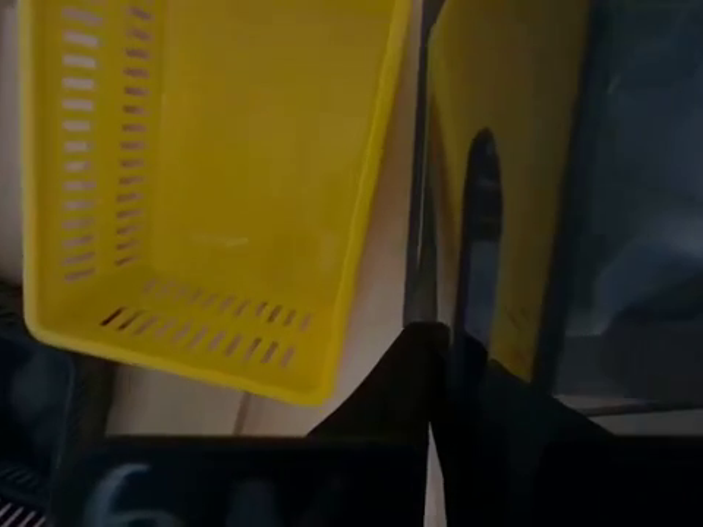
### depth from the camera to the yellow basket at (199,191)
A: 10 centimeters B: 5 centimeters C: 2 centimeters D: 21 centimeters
D

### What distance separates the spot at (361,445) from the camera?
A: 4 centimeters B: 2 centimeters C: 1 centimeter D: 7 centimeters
A

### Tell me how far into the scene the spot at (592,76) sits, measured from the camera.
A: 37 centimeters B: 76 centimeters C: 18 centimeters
C

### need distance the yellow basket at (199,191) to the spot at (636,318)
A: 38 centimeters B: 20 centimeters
B

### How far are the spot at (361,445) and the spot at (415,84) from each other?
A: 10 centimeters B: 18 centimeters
B

